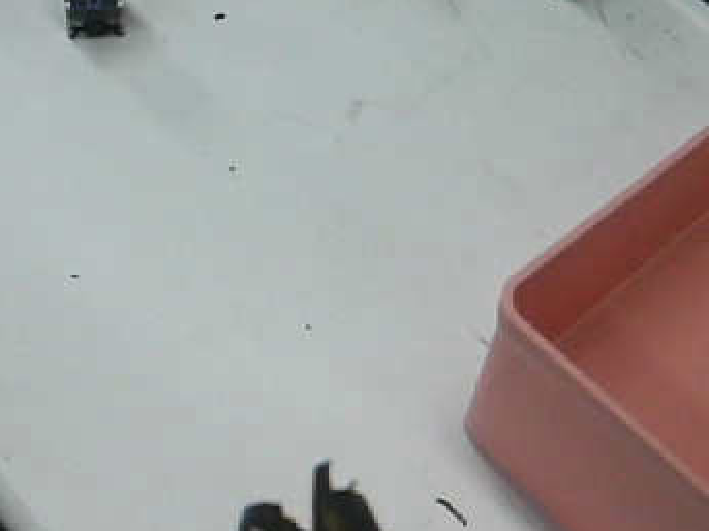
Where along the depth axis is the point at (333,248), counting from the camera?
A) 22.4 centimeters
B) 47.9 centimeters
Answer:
B)
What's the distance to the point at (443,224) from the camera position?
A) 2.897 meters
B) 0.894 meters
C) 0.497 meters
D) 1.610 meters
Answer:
C)
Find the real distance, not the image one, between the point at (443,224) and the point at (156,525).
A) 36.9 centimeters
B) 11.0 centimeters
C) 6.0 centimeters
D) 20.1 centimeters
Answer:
D)
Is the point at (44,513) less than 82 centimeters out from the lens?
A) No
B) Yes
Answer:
B)
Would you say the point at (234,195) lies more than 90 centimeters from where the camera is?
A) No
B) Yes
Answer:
A)
